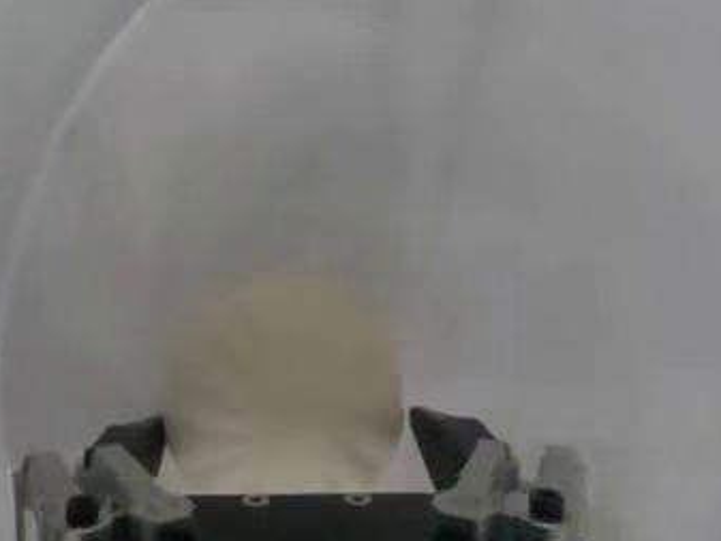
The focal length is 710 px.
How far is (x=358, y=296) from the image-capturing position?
9.48 inches

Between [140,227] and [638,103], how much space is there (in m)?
0.178

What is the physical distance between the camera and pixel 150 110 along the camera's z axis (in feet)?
0.664

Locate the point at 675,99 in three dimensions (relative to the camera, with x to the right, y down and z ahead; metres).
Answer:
(0.109, -0.060, 0.265)

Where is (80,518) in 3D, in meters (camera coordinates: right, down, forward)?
(-0.059, 0.053, 0.142)

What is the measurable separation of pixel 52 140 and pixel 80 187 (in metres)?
0.016

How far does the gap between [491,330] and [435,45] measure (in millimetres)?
99

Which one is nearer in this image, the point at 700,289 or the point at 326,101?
the point at 326,101

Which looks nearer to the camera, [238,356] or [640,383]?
[238,356]

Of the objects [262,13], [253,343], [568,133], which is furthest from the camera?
[568,133]

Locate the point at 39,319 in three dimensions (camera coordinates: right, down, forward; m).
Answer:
(-0.096, 0.015, 0.200)

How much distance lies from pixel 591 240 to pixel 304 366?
0.114 metres

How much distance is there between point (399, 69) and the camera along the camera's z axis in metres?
0.233

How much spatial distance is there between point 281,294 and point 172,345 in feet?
0.134

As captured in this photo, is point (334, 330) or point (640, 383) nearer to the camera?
point (334, 330)

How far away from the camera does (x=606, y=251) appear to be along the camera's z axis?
26.9 centimetres

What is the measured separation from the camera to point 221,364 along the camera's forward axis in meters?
0.229

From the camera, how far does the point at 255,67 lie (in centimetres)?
21.4

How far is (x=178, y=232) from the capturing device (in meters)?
0.216

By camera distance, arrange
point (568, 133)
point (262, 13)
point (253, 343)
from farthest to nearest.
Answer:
point (568, 133), point (253, 343), point (262, 13)

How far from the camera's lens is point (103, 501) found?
14.7 cm

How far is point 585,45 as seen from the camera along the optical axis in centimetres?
25.1

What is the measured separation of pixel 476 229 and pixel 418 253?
0.073 feet
